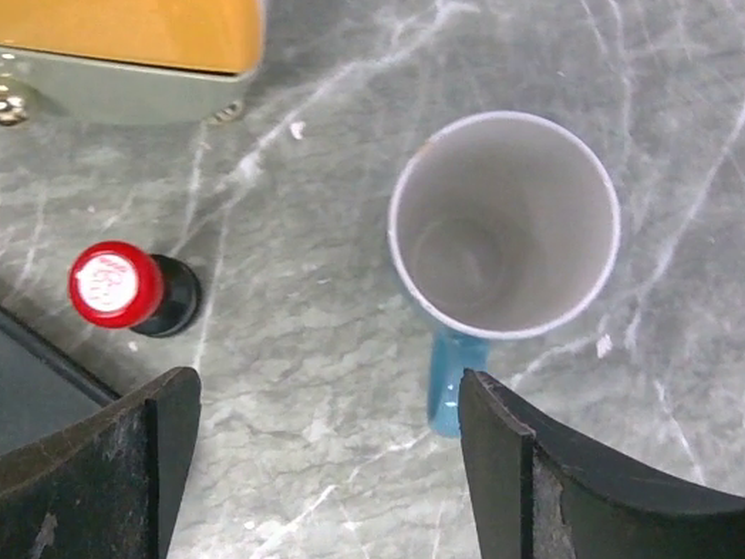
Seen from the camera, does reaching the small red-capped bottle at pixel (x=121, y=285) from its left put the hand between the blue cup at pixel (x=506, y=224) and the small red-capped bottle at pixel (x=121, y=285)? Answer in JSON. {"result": "no"}
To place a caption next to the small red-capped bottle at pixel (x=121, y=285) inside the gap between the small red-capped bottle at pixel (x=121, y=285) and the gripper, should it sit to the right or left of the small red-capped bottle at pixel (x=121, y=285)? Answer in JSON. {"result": "right"}
